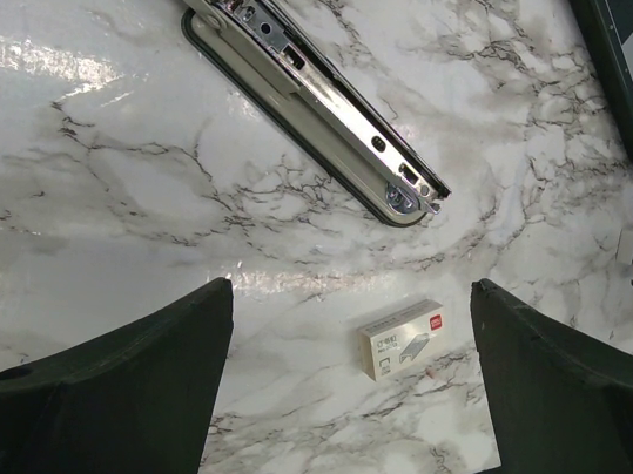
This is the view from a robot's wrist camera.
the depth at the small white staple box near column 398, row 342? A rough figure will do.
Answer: around 27 centimeters
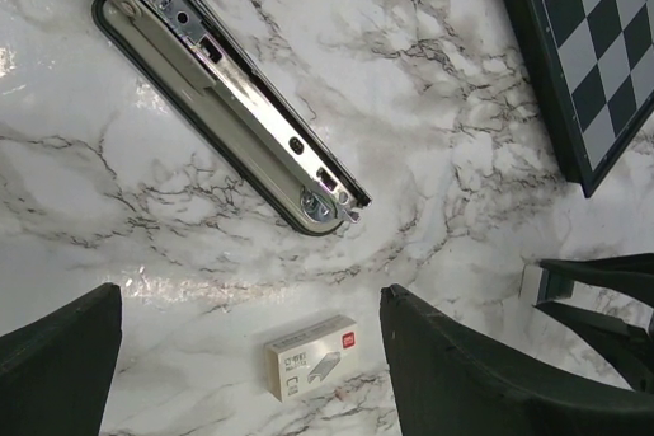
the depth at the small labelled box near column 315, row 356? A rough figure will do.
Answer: around 27 centimeters
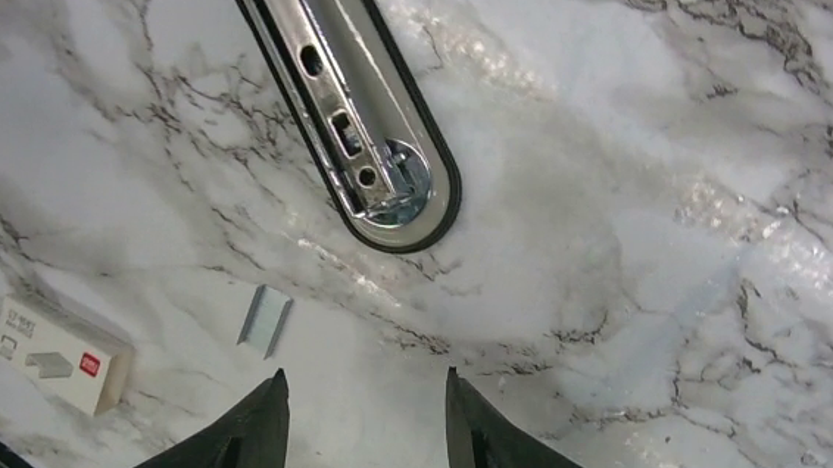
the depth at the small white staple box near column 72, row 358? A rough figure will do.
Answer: around 23 centimeters
